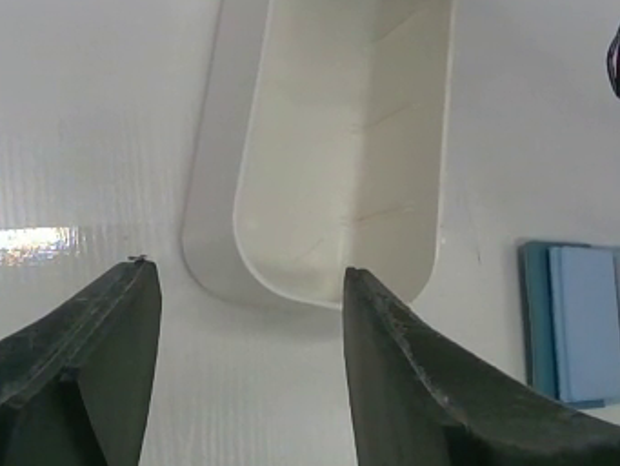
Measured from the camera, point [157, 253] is 34.8 centimetres away.
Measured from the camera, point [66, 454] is 8.4 centimetres away.
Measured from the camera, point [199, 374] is 35.0 centimetres away.
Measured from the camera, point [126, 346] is 11.4 centimetres away.
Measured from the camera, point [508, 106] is 47.3 centimetres away.
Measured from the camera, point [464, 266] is 43.7 centimetres away.
